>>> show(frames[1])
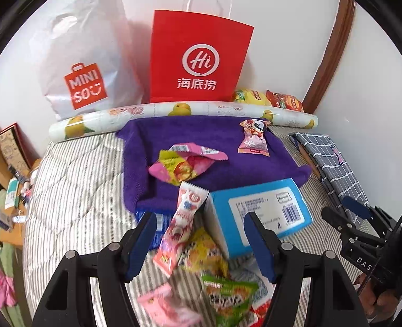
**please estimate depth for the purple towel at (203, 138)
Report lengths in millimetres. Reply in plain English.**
Along the camera's viewing axis, the purple towel at (203, 138) is 360 millimetres out.

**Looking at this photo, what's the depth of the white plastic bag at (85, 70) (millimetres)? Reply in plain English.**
Along the camera's viewing axis, the white plastic bag at (85, 70) is 219 millimetres out.

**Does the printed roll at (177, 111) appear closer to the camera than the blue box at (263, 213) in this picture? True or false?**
false

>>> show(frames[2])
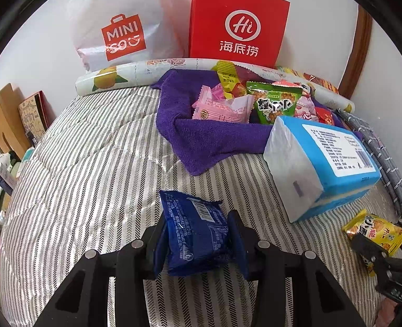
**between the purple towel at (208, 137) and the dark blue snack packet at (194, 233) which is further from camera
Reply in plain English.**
Between the purple towel at (208, 137) and the dark blue snack packet at (194, 233), the object deeper in the scene is the purple towel.

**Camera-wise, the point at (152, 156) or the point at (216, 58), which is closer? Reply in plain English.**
When the point at (152, 156) and the point at (216, 58) are compared by distance to the camera, the closer is the point at (152, 156).

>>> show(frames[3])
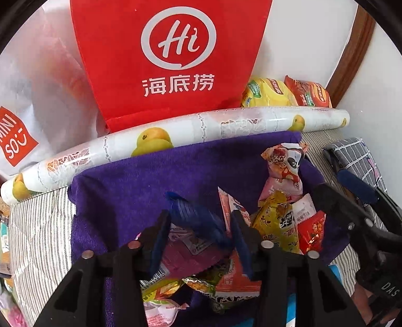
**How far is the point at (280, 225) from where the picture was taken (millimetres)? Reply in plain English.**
The distance from the camera to the point at (280, 225) is 122 millimetres.

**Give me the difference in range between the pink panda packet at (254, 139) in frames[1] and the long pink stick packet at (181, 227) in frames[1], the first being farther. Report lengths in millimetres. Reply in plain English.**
From the viewpoint, the pink panda packet at (254, 139) in frames[1] is farther than the long pink stick packet at (181, 227) in frames[1] by approximately 152 millimetres.

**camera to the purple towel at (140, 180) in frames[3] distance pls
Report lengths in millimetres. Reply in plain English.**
The estimated depth of the purple towel at (140, 180) in frames[3] from the camera is 196 millimetres.

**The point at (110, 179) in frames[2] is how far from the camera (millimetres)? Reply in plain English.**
The z-distance from the camera to the point at (110, 179) in frames[2] is 141 millimetres.

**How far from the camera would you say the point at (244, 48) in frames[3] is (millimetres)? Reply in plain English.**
The camera's distance to the point at (244, 48) in frames[3] comes out to 167 millimetres.

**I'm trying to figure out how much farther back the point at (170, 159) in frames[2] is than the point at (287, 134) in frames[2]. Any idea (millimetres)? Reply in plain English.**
Relative to the point at (287, 134) in frames[2], the point at (170, 159) in frames[2] is further back by 40 millimetres.

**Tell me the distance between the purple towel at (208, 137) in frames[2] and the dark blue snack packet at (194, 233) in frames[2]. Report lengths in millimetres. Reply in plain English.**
A straight line from the purple towel at (208, 137) in frames[2] to the dark blue snack packet at (194, 233) in frames[2] would be 88 millimetres long.

